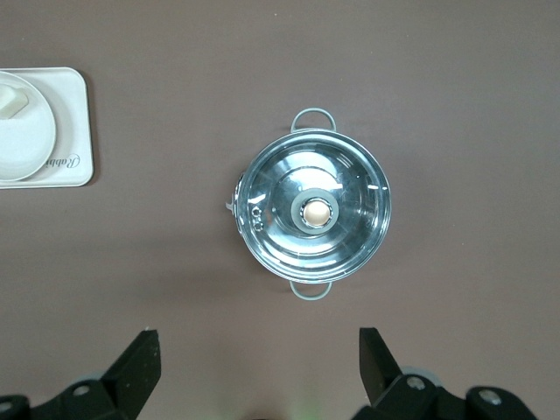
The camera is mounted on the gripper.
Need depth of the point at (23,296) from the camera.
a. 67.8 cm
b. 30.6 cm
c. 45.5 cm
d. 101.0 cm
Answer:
a.
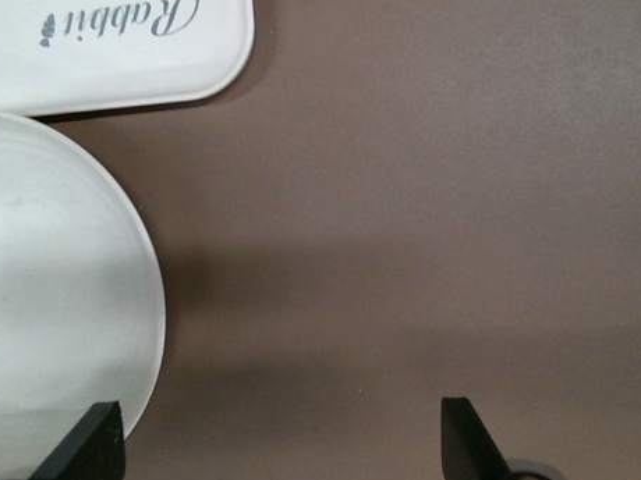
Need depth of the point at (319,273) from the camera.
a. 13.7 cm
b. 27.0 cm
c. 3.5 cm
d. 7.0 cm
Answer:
b.
